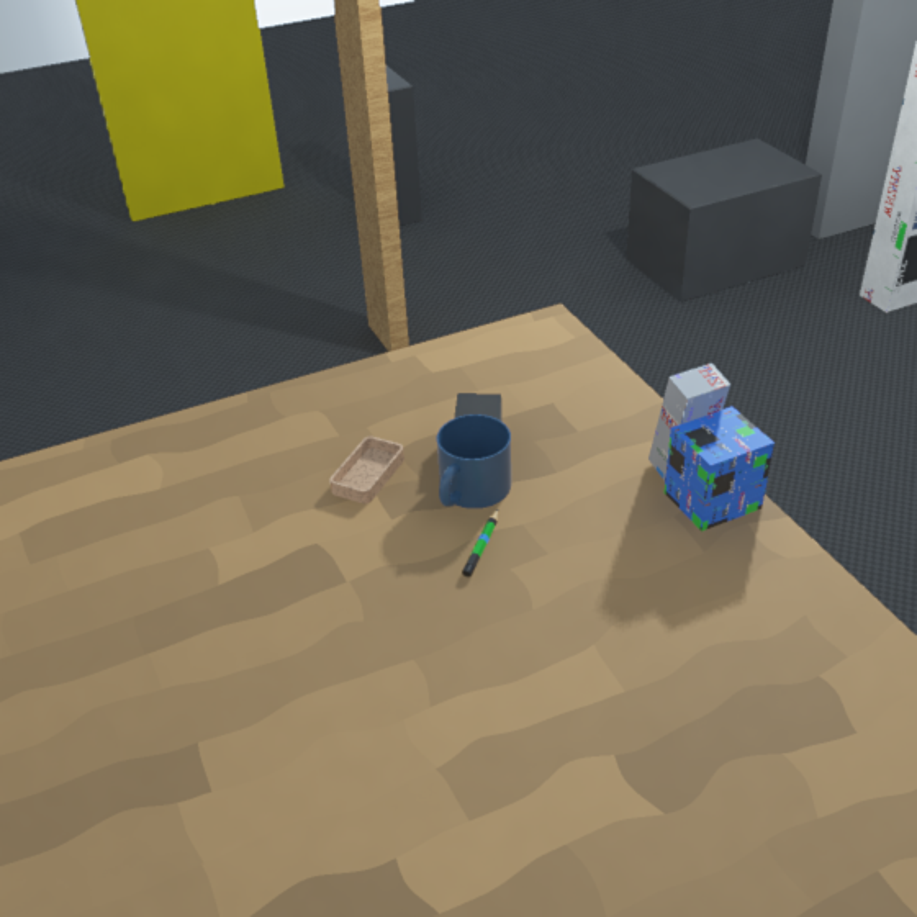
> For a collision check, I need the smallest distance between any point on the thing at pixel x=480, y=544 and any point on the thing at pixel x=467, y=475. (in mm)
12 millimeters
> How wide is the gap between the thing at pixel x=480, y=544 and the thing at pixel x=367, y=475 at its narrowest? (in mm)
118 millimeters
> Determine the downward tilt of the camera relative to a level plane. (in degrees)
39°
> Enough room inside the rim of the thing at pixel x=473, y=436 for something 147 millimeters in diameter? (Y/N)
N
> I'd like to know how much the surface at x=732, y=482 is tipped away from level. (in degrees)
90°
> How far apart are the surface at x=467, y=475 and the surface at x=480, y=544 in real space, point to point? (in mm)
69 millimeters
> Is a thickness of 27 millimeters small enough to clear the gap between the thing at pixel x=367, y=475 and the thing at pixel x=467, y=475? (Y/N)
Y
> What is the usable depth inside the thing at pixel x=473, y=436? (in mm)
55 millimeters
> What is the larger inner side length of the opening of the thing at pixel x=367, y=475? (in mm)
75 millimeters
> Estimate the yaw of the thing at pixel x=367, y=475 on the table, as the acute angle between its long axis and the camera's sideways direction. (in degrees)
64°
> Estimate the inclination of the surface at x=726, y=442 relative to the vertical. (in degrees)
90°
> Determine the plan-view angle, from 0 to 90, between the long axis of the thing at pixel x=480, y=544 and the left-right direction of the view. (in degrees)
70°
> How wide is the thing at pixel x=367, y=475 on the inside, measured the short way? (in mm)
40 millimeters
